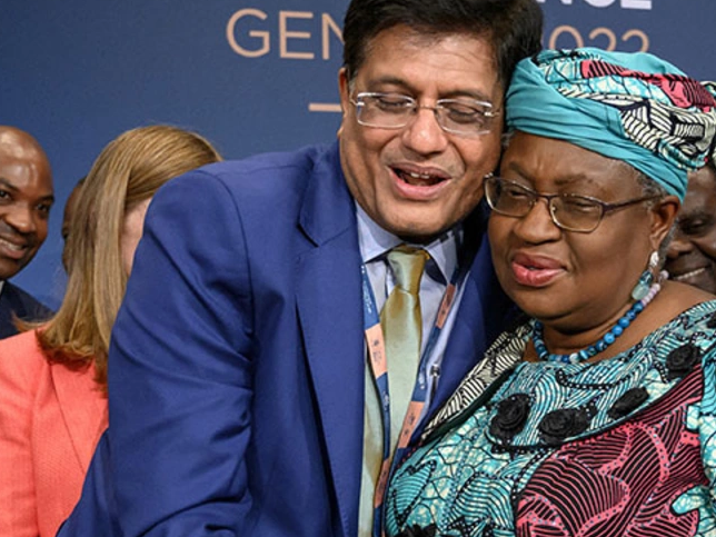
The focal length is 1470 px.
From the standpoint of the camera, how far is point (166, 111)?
5139 millimetres

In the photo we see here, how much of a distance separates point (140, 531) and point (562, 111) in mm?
709

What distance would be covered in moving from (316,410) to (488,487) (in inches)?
10.2

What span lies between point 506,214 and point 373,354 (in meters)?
0.25

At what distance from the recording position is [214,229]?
185 cm

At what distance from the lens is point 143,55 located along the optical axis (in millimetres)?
5109

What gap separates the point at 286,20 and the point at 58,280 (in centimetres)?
193

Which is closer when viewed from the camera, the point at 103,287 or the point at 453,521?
the point at 453,521

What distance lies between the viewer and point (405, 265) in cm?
198

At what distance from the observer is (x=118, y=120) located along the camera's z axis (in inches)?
200

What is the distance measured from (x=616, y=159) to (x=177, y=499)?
2.15 feet

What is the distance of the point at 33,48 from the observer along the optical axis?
4.98 m

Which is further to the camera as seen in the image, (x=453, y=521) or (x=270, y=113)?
(x=270, y=113)

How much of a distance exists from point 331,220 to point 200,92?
334 centimetres

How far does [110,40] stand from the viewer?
507 cm

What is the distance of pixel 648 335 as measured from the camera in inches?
69.8

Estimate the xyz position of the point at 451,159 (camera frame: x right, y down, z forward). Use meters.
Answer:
(0.12, -0.14, 1.87)

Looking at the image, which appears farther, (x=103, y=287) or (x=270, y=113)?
(x=270, y=113)

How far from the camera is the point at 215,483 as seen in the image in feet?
5.70

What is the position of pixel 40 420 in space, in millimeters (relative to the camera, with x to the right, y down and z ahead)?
(-647, 310, 2952)

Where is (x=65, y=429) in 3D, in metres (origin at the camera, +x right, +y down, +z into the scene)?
(-0.59, 0.33, 2.94)

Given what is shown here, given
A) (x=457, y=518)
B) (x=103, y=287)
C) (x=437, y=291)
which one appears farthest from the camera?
(x=103, y=287)

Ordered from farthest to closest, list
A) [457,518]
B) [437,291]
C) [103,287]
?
[103,287] > [437,291] > [457,518]
